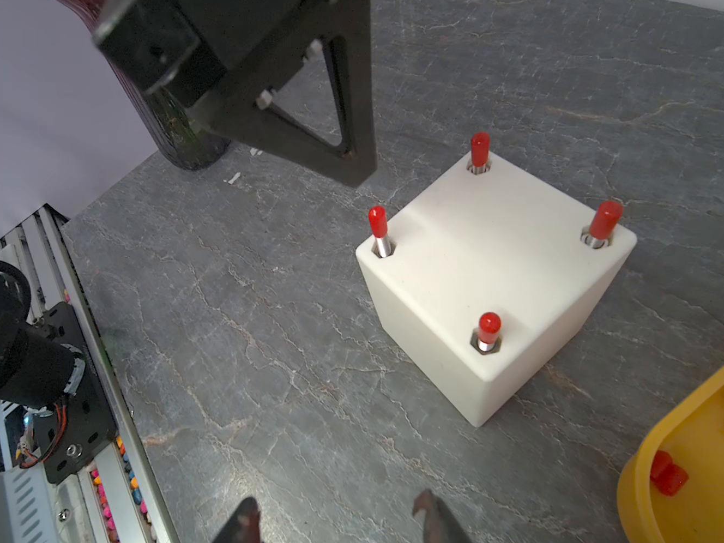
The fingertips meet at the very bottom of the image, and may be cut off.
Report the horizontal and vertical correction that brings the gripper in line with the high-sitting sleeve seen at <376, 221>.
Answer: The alignment correction needed for the high-sitting sleeve seen at <376, 221> in the tool frame is 2.0 centimeters to the right and 4.0 centimeters up.
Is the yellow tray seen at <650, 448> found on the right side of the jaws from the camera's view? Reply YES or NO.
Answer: YES
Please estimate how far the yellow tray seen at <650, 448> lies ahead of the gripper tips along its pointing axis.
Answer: The approach-axis offset between the TCP and the yellow tray seen at <650, 448> is 7.5 centimeters.
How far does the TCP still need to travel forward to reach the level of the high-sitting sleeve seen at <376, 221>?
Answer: The remaining forward travel before the fingers are even with the high-sitting sleeve seen at <376, 221> is 13.9 centimeters.
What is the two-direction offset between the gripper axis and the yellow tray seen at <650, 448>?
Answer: To line the gripper up with the yellow tray seen at <650, 448> in its own frame, it should move 15.5 centimeters to the right and 5.1 centimeters down.
